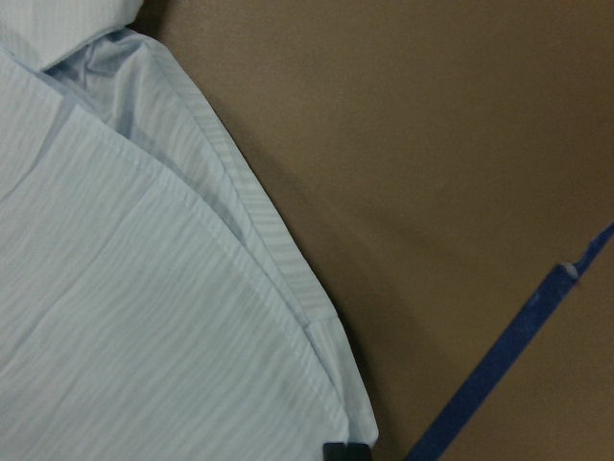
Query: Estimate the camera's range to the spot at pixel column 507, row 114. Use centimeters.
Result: ~18.2 cm
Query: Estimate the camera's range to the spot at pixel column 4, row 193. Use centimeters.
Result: ~21.5 cm
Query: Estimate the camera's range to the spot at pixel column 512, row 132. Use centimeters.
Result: ~18.1 cm
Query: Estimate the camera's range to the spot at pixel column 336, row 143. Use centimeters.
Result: ~19.4 cm
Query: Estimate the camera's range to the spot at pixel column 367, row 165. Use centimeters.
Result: ~19.0 cm
